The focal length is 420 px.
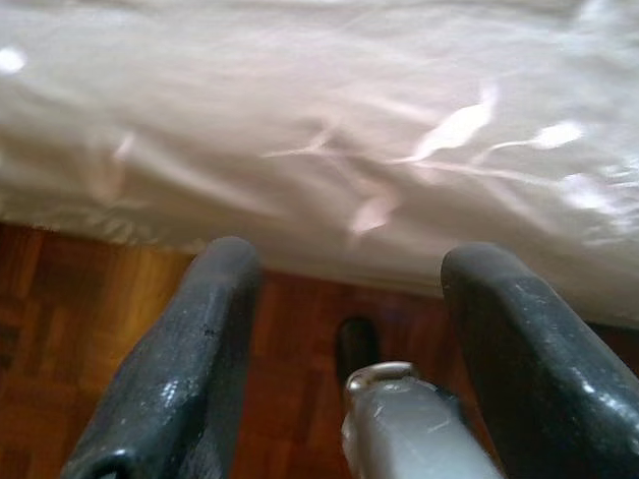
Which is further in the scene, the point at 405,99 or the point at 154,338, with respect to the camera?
the point at 405,99

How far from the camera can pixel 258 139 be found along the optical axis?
11.13 inches

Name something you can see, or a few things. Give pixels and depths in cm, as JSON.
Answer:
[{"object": "wood floor", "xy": [57, 330], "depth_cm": 87.9}]

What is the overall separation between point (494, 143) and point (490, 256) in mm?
204

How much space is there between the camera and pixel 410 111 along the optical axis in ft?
0.895

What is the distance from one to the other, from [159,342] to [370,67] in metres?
0.262

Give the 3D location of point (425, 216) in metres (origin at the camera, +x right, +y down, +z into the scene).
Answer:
(0.073, -0.016, 0.278)

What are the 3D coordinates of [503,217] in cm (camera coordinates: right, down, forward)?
(12.2, -1.5, 26.7)

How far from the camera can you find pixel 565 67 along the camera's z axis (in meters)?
0.258

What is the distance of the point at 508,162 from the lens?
10.34 inches

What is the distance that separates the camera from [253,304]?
9.6cm

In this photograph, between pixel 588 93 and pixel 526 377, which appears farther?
pixel 588 93

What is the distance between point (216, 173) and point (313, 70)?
0.328 ft

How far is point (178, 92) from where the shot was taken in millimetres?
270

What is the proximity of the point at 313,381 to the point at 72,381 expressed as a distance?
1.794ft

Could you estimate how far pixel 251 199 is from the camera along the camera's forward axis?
29.7 centimetres

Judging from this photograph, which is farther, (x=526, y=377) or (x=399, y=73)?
(x=399, y=73)

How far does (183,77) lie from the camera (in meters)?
0.269
